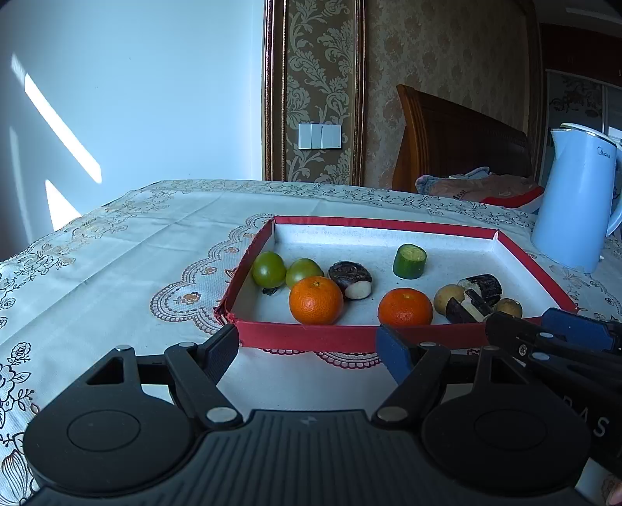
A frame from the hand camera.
Could you work out the distance between the surface at column 208, row 196 and the surface at column 123, row 167? Use a full sentence.
The distance separating the surface at column 208, row 196 and the surface at column 123, row 167 is roughly 44.0 centimetres.
Could you work out the distance between the surface at column 536, row 138 and the surface at column 295, row 398? Use a full sentence.
The distance separating the surface at column 536, row 138 and the surface at column 295, row 398 is roughly 331.8 centimetres.
Could you work out the distance between the surface at column 386, row 373 and the surface at column 410, row 260? Use a full sentence.
The distance separating the surface at column 386, row 373 and the surface at column 410, row 260 is roughly 13.1 centimetres.
What's the depth to the surface at column 491, row 445? Use a full sentence.
From the lens, the surface at column 491, row 445 is about 4.2 centimetres away.
I need to know which is nearer the camera, the surface at column 123, row 167 or the surface at column 208, row 196. Use a full sentence.
Between the surface at column 123, row 167 and the surface at column 208, row 196, the lens is nearest to the surface at column 208, row 196.
